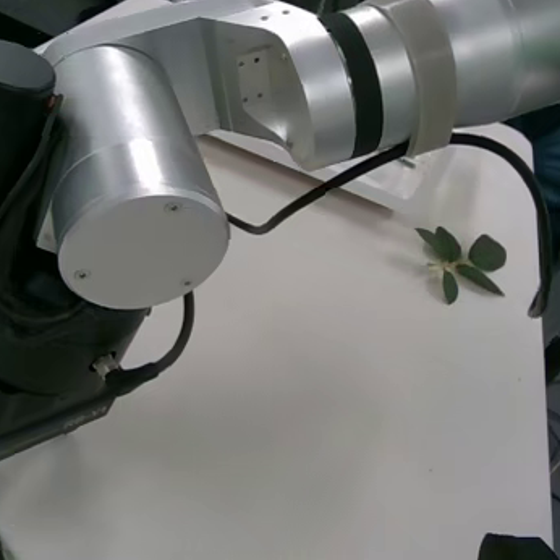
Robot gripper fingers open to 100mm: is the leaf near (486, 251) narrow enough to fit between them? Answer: yep
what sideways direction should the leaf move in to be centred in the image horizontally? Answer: left
